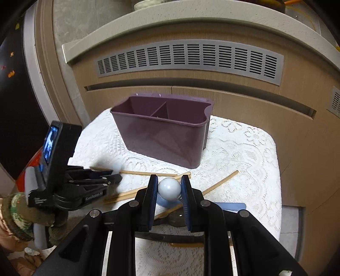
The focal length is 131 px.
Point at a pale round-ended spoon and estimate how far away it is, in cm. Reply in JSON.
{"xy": [169, 188], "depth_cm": 10.8}
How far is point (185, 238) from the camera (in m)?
0.15
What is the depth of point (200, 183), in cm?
22.0
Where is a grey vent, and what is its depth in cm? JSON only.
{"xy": [189, 57], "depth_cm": 26.5}
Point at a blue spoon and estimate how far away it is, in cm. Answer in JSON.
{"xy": [231, 206], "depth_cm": 17.4}
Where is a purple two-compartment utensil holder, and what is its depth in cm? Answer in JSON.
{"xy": [161, 134], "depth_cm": 21.2}
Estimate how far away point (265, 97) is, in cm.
25.0
